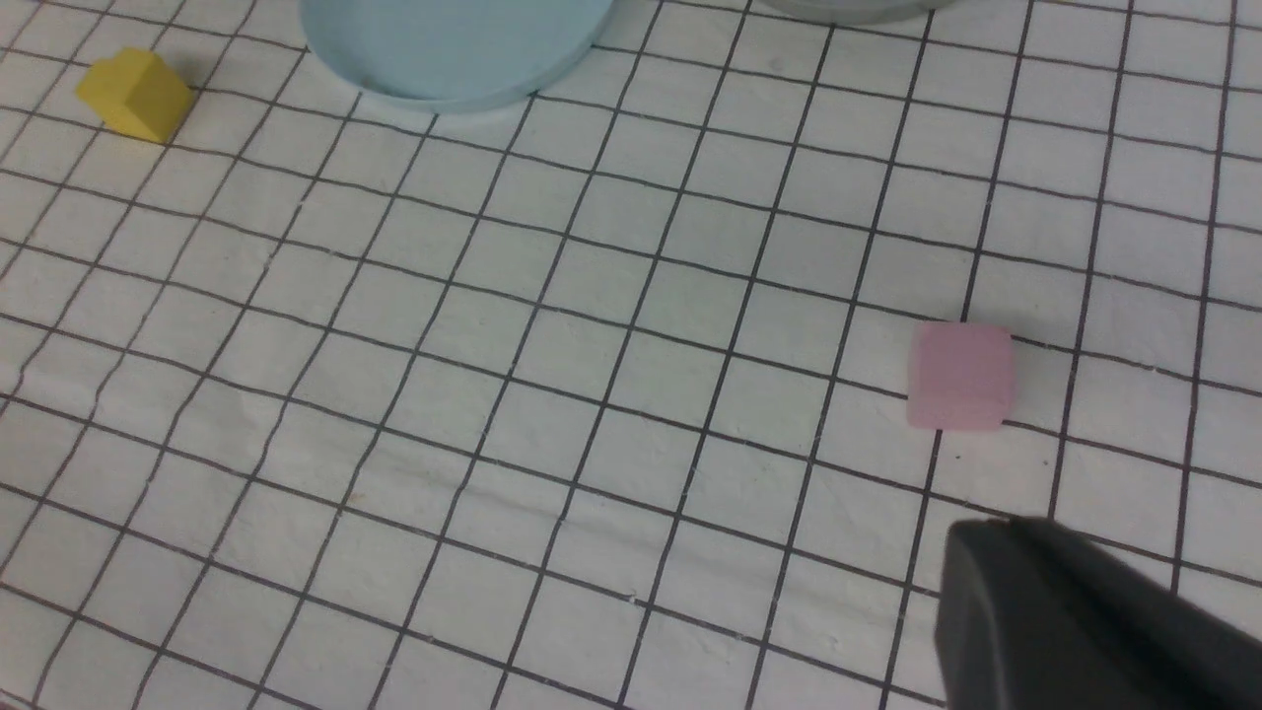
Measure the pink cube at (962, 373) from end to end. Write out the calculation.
Real span ~ 4.6 cm
Edges: (959, 431), (965, 323)
Span in pixels = sqrt((965 - 959)**2 + (431 - 323)**2) = 108 px
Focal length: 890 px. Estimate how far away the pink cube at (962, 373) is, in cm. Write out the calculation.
Distance from the camera = focal length * real span / span in pixels = 890 * 4.6 / 108 = 37.9 cm
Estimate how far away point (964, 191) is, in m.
0.430
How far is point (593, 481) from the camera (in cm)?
39.4
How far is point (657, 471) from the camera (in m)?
0.392
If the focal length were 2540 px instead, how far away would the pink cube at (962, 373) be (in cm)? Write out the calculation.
Distance from the camera = focal length * real span / span in pixels = 2540 * 4.6 / 108 = 108.2 cm
